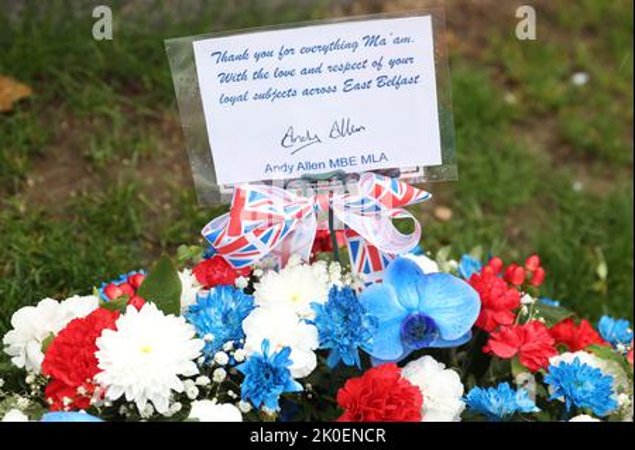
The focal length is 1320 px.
Seen from the camera, the union jack ribbon lies at a depth of 82.6 cm.
Going by longest dimension, the larger of the red carnation at (75, 360) and the handwritten note card at (321, 100) is the handwritten note card.
The estimated width of the white chrysanthemum at (147, 357) is 5.9 cm.
The red carnation at (75, 360) and the handwritten note card at (321, 100) are 22.2 cm apart.
